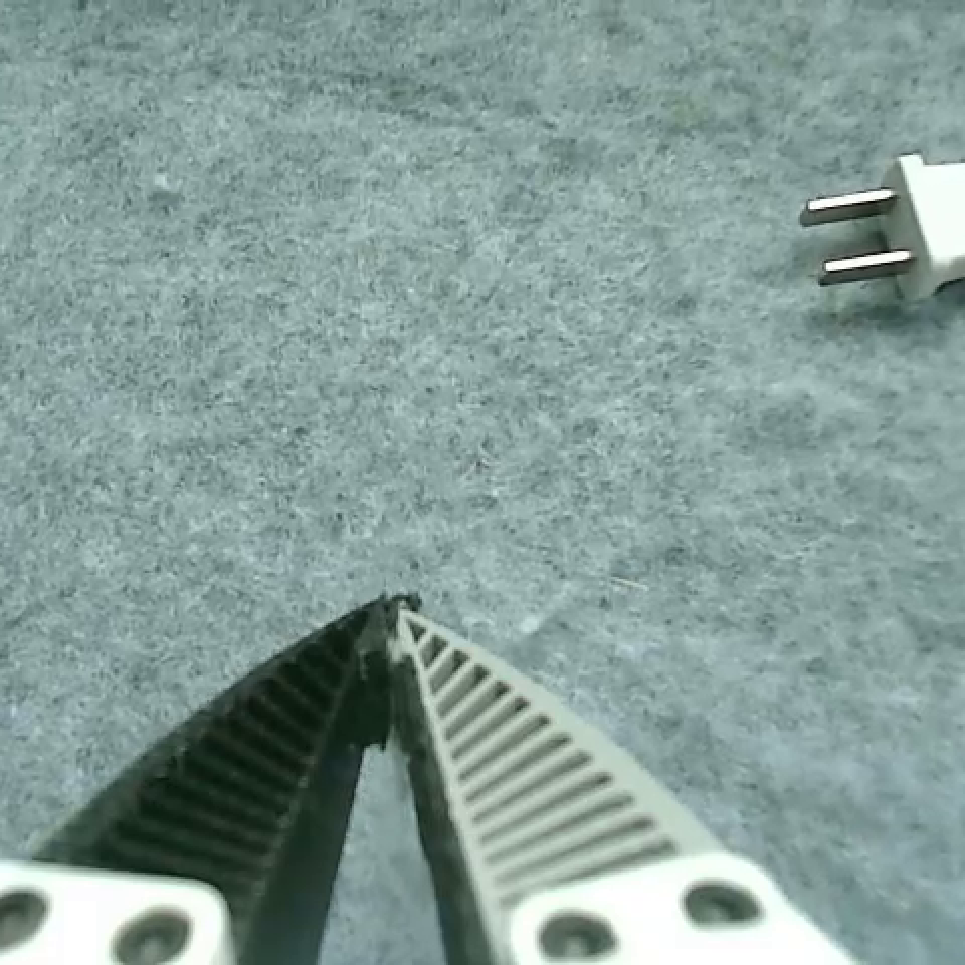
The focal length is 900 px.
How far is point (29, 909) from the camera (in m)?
0.074
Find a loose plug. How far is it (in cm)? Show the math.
Location: (941, 208)
Opposite edges: (908, 154), (961, 278)
Span in the image = √((961 − 908)² + (278 − 154)²) = 135 px
Physical span ≈ 2.3 cm
Depth = focal length × physical span ÷ span in the image = 900 × 2.3 ÷ 135 = 15.3 cm
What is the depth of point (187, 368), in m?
0.194
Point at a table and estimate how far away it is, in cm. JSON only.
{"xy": [380, 362], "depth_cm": 18.4}
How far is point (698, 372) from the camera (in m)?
0.169
